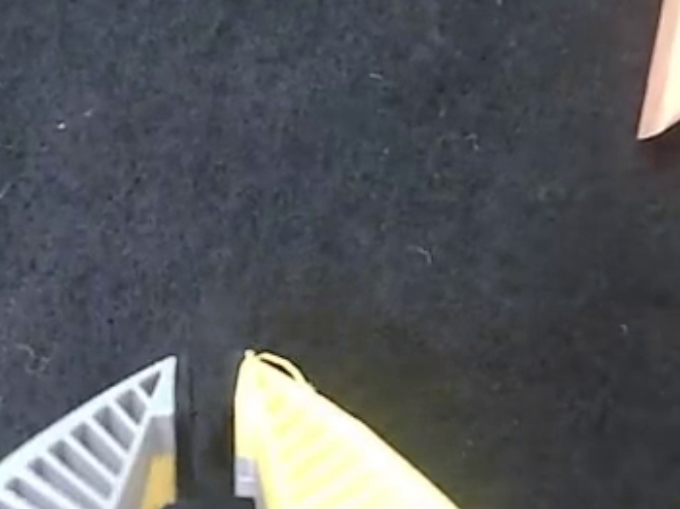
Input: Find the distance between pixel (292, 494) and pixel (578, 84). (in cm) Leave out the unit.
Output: 7.9
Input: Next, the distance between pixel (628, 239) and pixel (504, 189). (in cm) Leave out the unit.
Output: 2.0
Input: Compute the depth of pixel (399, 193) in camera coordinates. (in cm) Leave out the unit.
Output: 13.9
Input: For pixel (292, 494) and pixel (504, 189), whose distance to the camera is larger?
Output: pixel (504, 189)
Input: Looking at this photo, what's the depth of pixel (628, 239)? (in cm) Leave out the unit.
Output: 14.3
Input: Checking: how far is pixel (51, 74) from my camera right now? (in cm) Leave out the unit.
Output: 13.4
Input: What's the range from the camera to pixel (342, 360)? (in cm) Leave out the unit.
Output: 13.8
